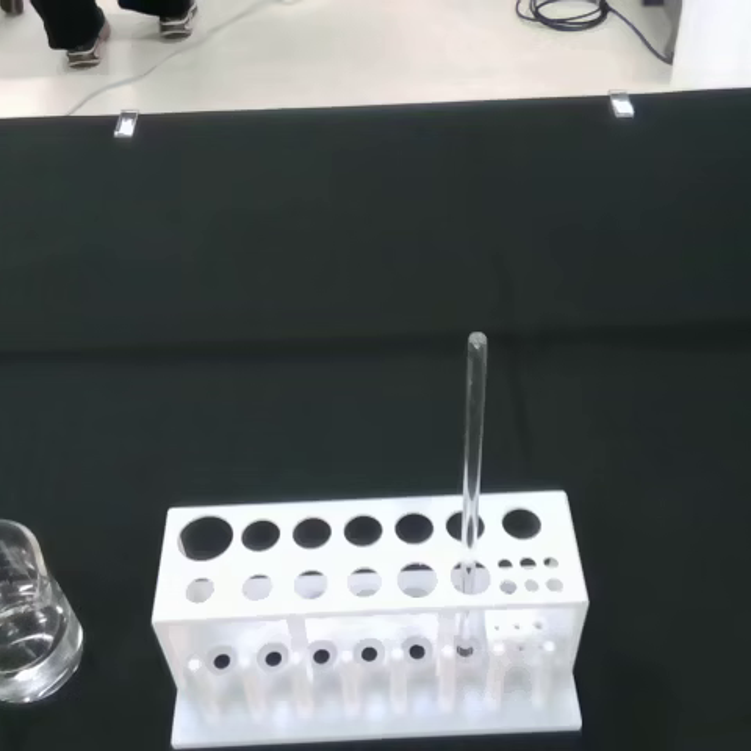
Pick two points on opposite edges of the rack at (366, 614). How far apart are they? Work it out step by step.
Real span ≈ 22.7 cm
Edges: (154, 628), (585, 610)
Apparent span = √((585 − 154)² + (628 − 610)²) = 431 px
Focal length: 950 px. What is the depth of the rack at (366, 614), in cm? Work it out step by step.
Distance from the camera = focal length × real span ÷ apparent span = 950 × 22.7 ÷ 431 = 50.0 cm
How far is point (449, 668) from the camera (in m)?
0.515
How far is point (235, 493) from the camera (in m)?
0.656
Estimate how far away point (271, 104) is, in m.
2.309
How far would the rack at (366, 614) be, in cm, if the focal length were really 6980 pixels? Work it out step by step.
Distance from the camera = focal length × real span ÷ apparent span = 6980 × 22.7 ÷ 431 = 367.6 cm
